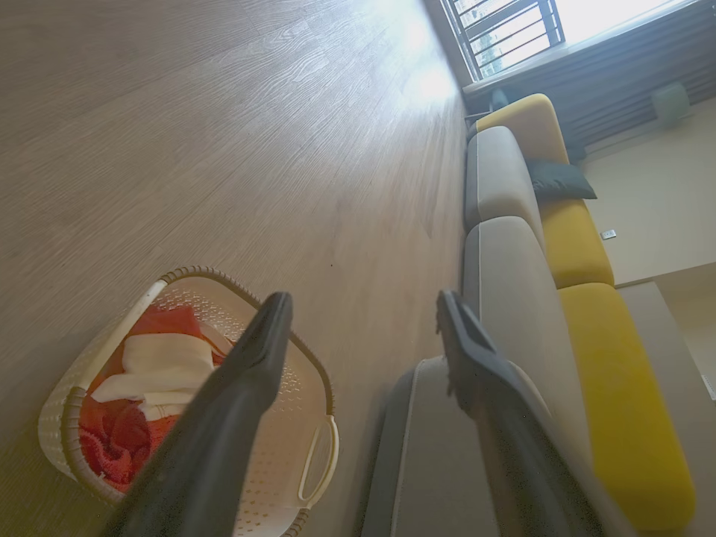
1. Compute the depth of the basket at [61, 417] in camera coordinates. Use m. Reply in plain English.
Roughly 0.3 m.
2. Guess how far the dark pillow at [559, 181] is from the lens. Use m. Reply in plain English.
It's roughly 2.5 m from the lens.
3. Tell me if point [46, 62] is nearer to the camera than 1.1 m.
Yes.
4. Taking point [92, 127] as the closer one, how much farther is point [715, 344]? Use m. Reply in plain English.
About 1.6 m further away.
